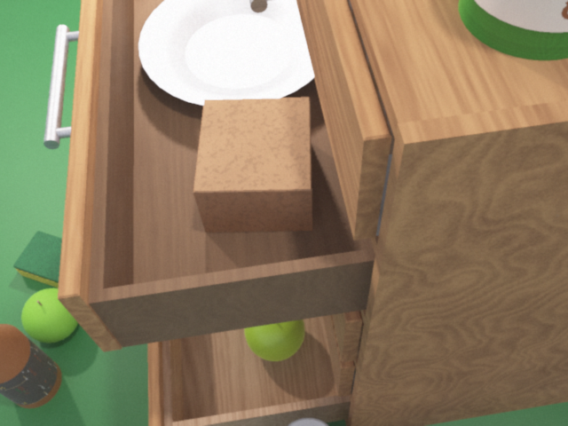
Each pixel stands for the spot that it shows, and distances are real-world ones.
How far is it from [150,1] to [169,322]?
0.362 meters

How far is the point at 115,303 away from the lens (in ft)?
1.107

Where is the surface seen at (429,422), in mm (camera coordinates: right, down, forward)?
(158, 227, 631)

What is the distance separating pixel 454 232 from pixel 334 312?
13.1 cm

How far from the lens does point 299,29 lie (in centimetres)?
54.2

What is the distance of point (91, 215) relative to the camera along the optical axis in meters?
0.365

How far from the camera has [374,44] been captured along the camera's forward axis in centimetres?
25.7

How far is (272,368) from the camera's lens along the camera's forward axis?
0.674m

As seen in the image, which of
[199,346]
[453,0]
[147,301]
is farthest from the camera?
[199,346]

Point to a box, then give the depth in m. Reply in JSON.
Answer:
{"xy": [255, 165], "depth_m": 0.400}

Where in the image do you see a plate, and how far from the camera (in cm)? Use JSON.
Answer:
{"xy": [225, 50], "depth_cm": 53.7}

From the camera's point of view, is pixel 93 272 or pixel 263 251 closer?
pixel 93 272

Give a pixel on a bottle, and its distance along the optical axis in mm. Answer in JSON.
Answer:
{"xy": [9, 363], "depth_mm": 591}

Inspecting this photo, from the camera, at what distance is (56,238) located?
772mm

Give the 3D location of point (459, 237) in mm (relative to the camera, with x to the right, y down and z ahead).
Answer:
(88, 12, 293)

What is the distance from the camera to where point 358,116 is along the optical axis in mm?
251

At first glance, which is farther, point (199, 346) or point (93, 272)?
point (199, 346)

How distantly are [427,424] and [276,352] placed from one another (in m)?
0.185

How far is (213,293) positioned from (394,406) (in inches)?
11.36

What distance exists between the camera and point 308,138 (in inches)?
16.18
